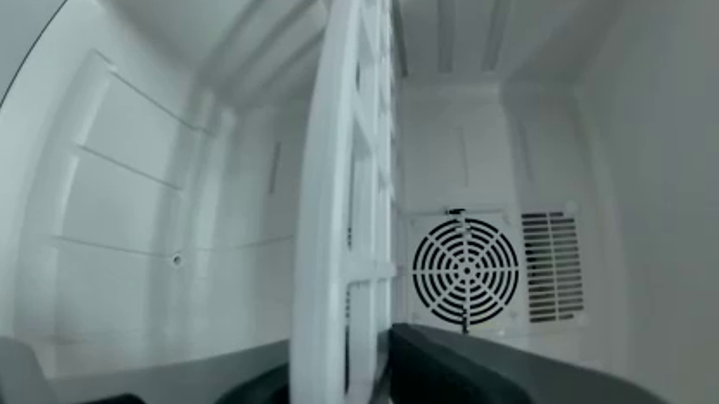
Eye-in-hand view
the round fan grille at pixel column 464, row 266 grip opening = 8 cm.
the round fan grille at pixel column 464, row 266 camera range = 19 cm.
